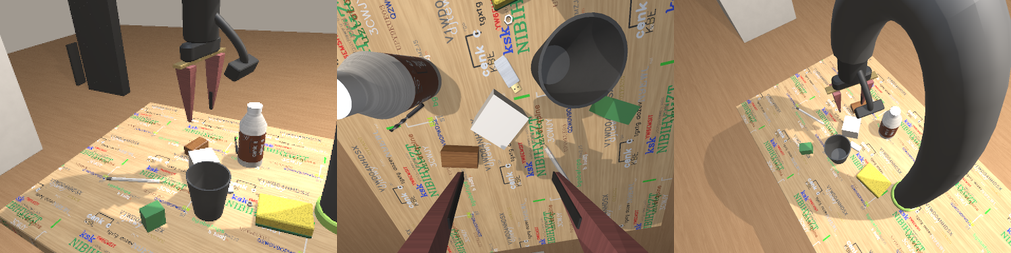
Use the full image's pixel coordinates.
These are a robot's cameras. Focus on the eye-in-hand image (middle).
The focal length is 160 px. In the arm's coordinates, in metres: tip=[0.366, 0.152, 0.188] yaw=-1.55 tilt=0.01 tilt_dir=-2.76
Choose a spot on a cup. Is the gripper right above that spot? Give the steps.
Cup: at (581, 60)
Where the gripper would land: (501, 126)
Gap right in the image: about 0.099 m
Gap up in the image: about 0.078 m
Image right, in the arm's axes = (cos(yaw), sin(yaw)) = (cos(-1.55), sin(-1.55)) = (0.021, -1.000)
Image up, in the arm's axes = (-sin(yaw), cos(yaw)) = (1.000, 0.021)
Move = gap right * image right + gap up * image up = 0.099 * (0.021, -1.000) + 0.078 * (1.000, 0.021) = (0.080, -0.097) m
Goal = tip + move = (0.366, 0.152) + (0.080, -0.097) = (0.446, 0.055) m
Distance to move = sqrt(0.080^2 + (-0.097)^2) = 0.126 m
Lined up (within 0.02 m)? 0.126 >= 0.02, so no
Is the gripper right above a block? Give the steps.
Block: at (460, 156)
Where the gripper would land: (501, 126)
Gap right in the image: about -0.063 m
Gap up in the image: about -0.062 m
Image right, in the arm's axes = (cos(yaw), sin(yaw)) = (cos(-1.55), sin(-1.55)) = (0.021, -1.000)
Image up, in the arm's axes = (-sin(yaw), cos(yaw)) = (1.000, 0.021)
Move = gap right * image right + gap up * image up = -0.063 * (0.021, -1.000) + (-0.062) * (1.000, 0.021) = (-0.063, 0.062) m
Goal = tip + move = (0.366, 0.152) + (-0.063, 0.062) = (0.303, 0.214) m
Distance to move = sqrt((-0.063)^2 + 0.062^2) = 0.088 m
Lined up (within 0.02 m)? 0.088 >= 0.02, so no
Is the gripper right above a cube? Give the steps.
Cube: at (499, 120)
Where the gripper would land: (501, 126)
Gap right in the image: about -0.003 m
Gap up in the image: about 0.008 m
Image right, in the arm's axes = (cos(yaw), sin(yaw)) = (cos(-1.55), sin(-1.55)) = (0.021, -1.000)
Image up, in the arm's axes = (-sin(yaw), cos(yaw)) = (1.000, 0.021)
Move = gap right * image right + gap up * image up = -0.003 * (0.021, -1.000) + 0.008 * (1.000, 0.021) = (0.008, 0.003) m
Goal = tip + move = (0.366, 0.152) + (0.008, 0.003) = (0.374, 0.155) m
Distance to move = sqrt(0.008^2 + 0.003^2) = 0.009 m
Lined up (within 0.02 m)? 0.009 < 0.02, so yes
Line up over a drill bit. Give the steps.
Drill bit: at (408, 116)
Where the gripper would land: (501, 126)
Gap right in the image: about -0.143 m
Gap up in the image: about -0.001 m
Image right, in the arm's axes = (cos(yaw), sin(yaw)) = (cos(-1.55), sin(-1.55)) = (0.021, -1.000)
Image up, in the arm's axes = (-sin(yaw), cos(yaw)) = (1.000, 0.021)
Move = gap right * image right + gap up * image up = -0.143 * (0.021, -1.000) + (-0.001) * (1.000, 0.021) = (-0.004, 0.143) m
Goal = tip + move = (0.366, 0.152) + (-0.004, 0.143) = (0.362, 0.295) m
Distance to move = sqrt((-0.004)^2 + 0.143^2) = 0.143 m
Lined up before the move (within 0.02 m)? 0.143 >= 0.02, so no
